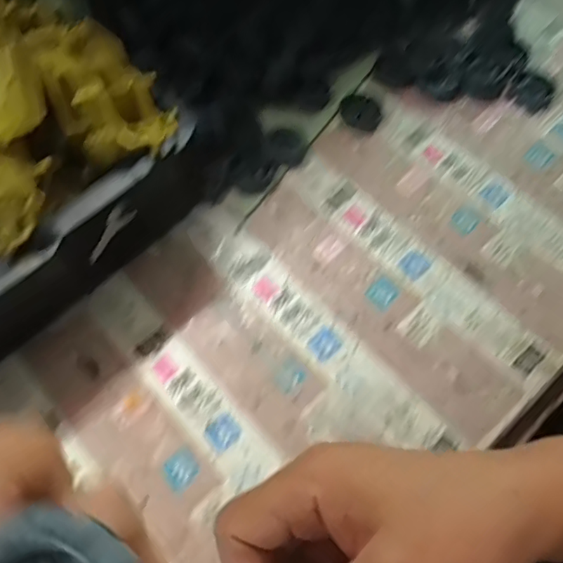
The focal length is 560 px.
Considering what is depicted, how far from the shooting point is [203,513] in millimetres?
358

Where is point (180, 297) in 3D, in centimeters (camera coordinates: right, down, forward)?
(-7.7, 1.2, 42.9)

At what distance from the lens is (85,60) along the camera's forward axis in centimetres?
36.4

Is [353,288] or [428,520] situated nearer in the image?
[428,520]

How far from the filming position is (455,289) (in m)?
0.425

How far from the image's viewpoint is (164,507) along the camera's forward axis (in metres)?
0.360

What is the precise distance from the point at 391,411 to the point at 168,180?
233 millimetres

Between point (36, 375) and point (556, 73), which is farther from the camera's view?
point (556, 73)

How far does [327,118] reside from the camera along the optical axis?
0.501 m

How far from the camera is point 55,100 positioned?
35.8 cm

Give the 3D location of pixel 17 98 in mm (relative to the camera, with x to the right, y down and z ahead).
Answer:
(-155, -107, 330)

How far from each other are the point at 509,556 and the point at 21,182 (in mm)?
294

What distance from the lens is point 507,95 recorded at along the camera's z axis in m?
0.495

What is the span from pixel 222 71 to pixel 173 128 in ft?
0.445

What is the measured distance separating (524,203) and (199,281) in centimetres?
26.0

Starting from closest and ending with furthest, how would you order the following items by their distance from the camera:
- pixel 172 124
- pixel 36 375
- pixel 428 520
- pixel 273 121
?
pixel 428 520 → pixel 172 124 → pixel 36 375 → pixel 273 121

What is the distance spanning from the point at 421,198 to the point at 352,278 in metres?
0.095

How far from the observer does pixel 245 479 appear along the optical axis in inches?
14.46

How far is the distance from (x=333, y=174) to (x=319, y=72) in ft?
0.330

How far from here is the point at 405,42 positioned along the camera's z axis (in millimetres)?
515

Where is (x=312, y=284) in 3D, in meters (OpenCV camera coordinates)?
(0.023, 0.002, 0.429)

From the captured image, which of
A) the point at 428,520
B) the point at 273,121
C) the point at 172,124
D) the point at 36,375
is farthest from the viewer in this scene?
the point at 273,121
